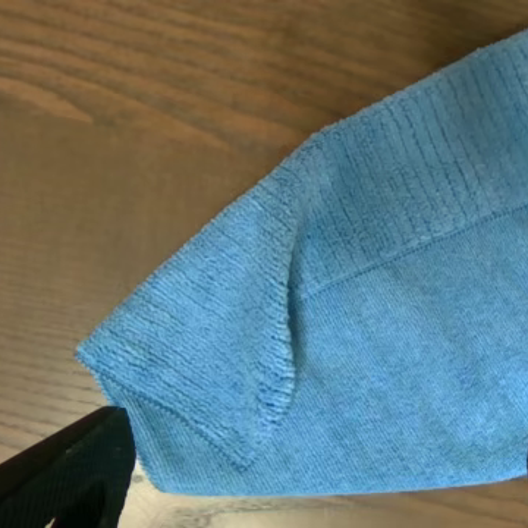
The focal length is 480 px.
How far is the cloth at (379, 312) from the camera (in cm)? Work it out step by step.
Actual span ≈ 20.7 cm
Endpoints: (297, 149), (467, 484)
Span in pixels = √((467 - 297)² + (484 - 149)²) = 376 px
Distance = focal length × actual span / span in pixels = 480 × 20.7 / 376 = 26.4 cm
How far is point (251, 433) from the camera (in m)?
0.253
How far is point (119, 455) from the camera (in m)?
0.091
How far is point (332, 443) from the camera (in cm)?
25.7
